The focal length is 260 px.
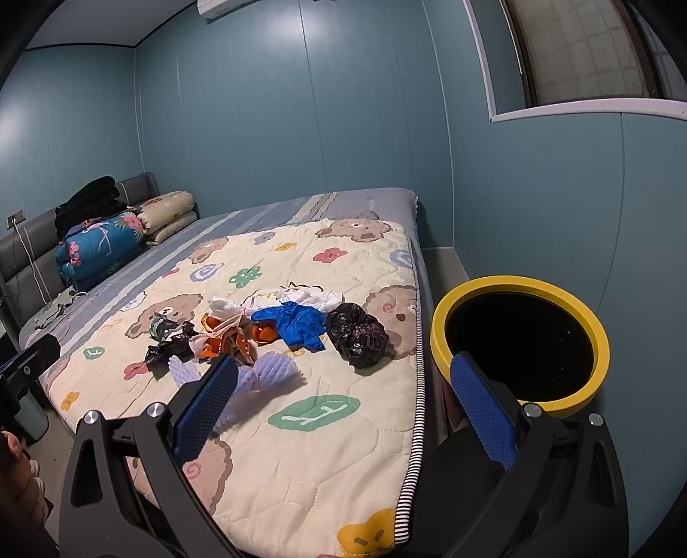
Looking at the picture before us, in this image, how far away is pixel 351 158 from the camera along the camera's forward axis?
1673 mm

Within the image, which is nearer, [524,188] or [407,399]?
[407,399]

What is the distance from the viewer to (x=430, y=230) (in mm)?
1808

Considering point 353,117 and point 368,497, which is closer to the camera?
point 368,497

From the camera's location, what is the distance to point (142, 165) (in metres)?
1.916

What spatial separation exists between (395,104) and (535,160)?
1255 mm

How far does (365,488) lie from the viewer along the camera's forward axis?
0.594 feet

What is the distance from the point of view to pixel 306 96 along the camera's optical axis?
149.8cm

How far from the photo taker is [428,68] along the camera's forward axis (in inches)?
49.37

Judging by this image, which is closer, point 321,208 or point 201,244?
point 201,244

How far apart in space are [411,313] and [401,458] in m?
0.252

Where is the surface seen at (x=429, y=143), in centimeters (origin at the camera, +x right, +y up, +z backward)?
(56.0, 89.4, -151.9)

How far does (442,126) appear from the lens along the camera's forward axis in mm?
1443

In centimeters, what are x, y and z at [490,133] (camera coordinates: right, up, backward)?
(56.1, 55.9, -79.4)

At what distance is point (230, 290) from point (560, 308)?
696 millimetres

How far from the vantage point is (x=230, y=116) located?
5.333ft

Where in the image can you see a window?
(579, 52)

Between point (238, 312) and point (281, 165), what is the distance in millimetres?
1614
